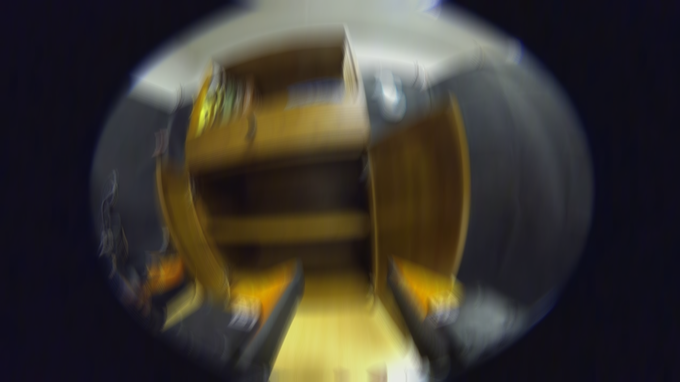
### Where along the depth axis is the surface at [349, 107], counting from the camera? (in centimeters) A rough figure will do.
It's roughly 36 cm from the lens.

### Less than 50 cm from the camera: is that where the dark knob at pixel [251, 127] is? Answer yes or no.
yes

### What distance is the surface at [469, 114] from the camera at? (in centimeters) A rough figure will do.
About 68 cm from the camera.

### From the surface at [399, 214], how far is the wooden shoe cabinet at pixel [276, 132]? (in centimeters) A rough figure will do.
It's about 33 cm.

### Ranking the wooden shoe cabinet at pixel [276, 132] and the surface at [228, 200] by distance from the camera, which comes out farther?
the surface at [228, 200]

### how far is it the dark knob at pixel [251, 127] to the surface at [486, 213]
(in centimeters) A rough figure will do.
I get 108 cm.

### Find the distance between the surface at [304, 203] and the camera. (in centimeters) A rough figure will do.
Approximately 78 cm.

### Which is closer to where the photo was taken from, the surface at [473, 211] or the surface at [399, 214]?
The closer one is the surface at [399, 214].

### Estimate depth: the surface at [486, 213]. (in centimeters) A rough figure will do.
About 67 cm from the camera.

